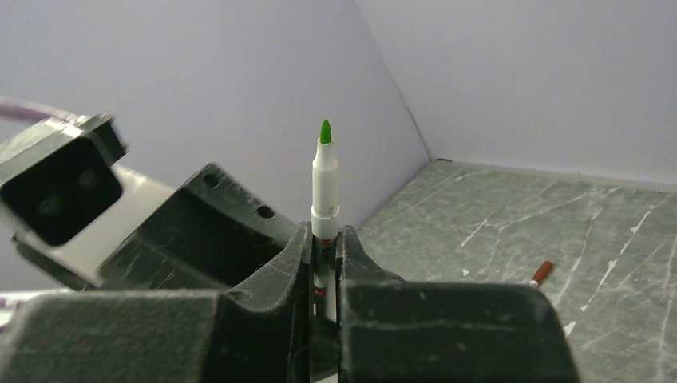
Can you tell me which is farther away, point (517, 324) or point (414, 268)? Answer: point (414, 268)
Please estimate how far point (625, 61) lies from point (517, 324). Answer: 61.9 cm
From where this photo was taken, how far away is point (570, 119)? Answer: 60.2 cm
What distance is there between point (300, 104) and point (305, 69)? Answer: 7.5 cm
Depth of point (305, 69) from the viewer? Answer: 75.9 cm
If you measured from the camera, would point (625, 61) or point (300, 104) be closer? Answer: point (625, 61)
Let me know the depth of point (599, 352). Answer: 40.6 cm
